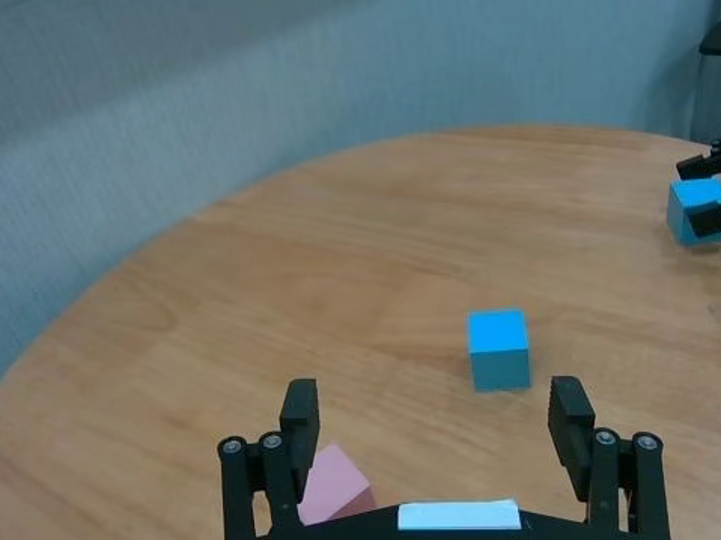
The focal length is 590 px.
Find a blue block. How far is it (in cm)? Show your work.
Location: (498, 331)
Edges: (495, 310), (503, 388)
Size in pixels = sqrt((503 - 495)^2 + (388 - 310)^2) = 78 px
Actual size ≈ 4.1 cm
Distance = focal length * actual size / size in pixels = 590 * 4.1 / 78 = 31.0 cm
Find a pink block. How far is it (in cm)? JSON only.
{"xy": [337, 491], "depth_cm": 24.8}
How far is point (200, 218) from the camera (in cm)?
52.9
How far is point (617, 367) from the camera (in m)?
0.314
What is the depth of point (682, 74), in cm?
124.5
